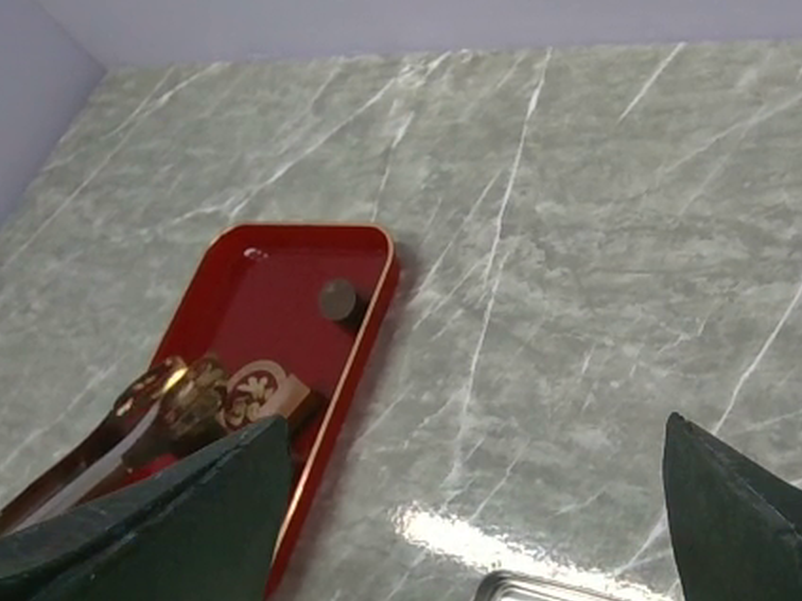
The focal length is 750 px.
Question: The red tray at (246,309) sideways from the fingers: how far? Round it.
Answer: Left: 0.17 meters.

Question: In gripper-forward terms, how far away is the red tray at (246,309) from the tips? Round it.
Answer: 0.26 meters.

